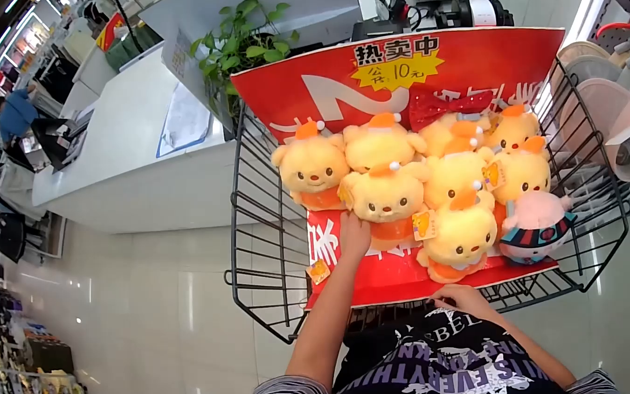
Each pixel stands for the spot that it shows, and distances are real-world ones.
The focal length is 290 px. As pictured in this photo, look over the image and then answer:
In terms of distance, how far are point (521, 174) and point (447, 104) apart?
203mm

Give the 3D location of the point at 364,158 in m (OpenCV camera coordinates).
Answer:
(0.093, -0.072, 0.539)

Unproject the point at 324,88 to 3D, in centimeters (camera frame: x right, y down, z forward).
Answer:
(1.1, -18.4, 46.6)

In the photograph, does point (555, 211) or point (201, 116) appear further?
point (201, 116)

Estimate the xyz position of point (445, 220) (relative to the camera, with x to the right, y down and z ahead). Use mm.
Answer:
(221, 41, 455)

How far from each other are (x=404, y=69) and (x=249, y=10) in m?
0.365

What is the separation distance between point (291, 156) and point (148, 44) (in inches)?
92.05

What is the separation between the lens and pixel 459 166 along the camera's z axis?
19.15 inches

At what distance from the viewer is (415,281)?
0.606 metres

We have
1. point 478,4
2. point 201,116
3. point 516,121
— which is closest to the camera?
point 478,4

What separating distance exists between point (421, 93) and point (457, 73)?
0.593 ft

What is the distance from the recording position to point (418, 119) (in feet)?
1.633

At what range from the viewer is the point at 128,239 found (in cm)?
184.7

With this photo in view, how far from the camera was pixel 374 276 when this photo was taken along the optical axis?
2.077 feet

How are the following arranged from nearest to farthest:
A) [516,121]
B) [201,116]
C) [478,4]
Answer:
1. [478,4]
2. [516,121]
3. [201,116]

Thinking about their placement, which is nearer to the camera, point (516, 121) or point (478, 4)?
point (478, 4)

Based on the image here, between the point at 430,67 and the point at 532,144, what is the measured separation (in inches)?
10.79

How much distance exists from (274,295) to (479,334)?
60.11 inches

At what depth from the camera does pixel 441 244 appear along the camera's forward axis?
458 millimetres

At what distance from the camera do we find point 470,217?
435 mm

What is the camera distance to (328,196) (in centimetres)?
64.4

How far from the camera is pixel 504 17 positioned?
1.252ft
